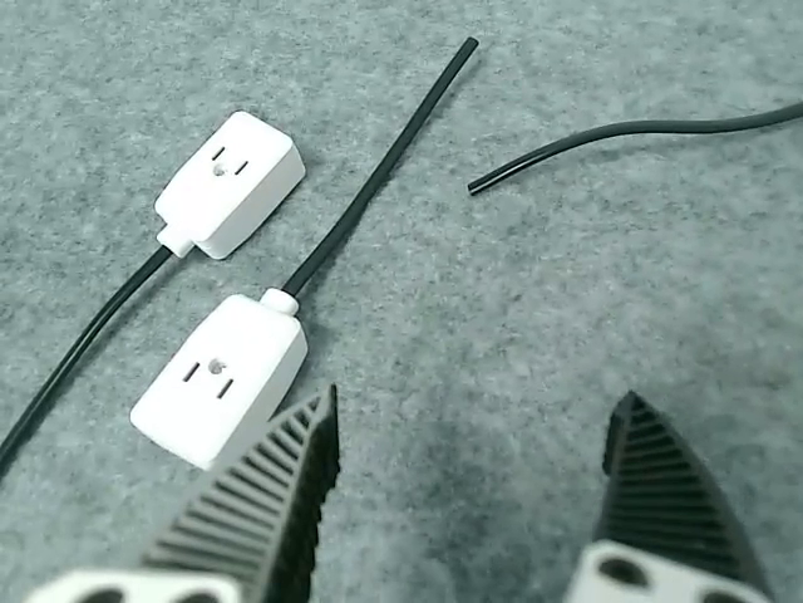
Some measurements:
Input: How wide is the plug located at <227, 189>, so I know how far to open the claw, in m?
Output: 0.033 m wide.
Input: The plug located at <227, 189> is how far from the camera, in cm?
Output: Close to 19.2 cm.
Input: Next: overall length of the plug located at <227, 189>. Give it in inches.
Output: Around 2.2 in long.
